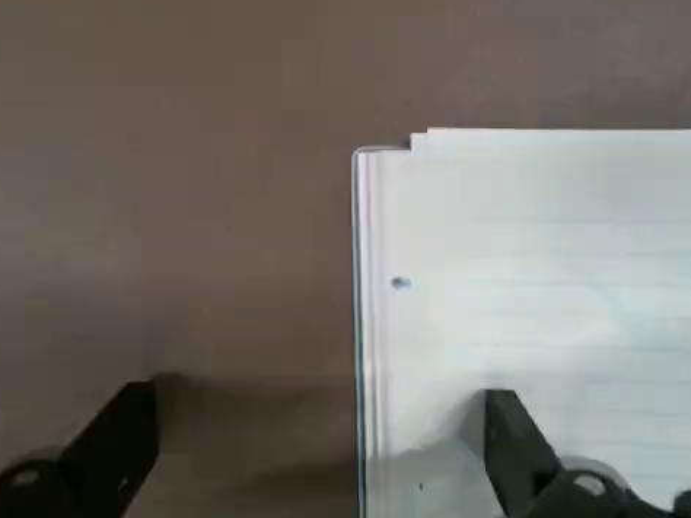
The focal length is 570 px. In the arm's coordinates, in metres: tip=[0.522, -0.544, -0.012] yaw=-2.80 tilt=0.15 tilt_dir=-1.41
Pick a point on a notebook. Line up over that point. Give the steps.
Notebook: pixel (621, 276)
Going straight down, the gripper lands at: (324, 394)
Offset right in the image ≈ 0.075 m
Offset up in the image ≈ 0.035 m
Image right, in the arm's axes = (cos(yaw), sin(yaw)) = (cos(-2.80), sin(-2.80)) = (-0.942, -0.335)
Image up, in the arm's axes = (-sin(yaw), cos(yaw)) = (0.335, -0.942)
Move = offset right × image right + offset up × image up = 0.075 × (-0.942, -0.335) + 0.035 × (0.335, -0.942) = (-0.059, -0.058) m
Goal = tip + move = (0.522, -0.544) + (-0.059, -0.058) = (0.463, -0.602) m
Distance to move = √((-0.059)² + (-0.058)²) = 0.083 m
Lined up to begin with (within 0.02 m)? 0.083 ≥ 0.02, so no
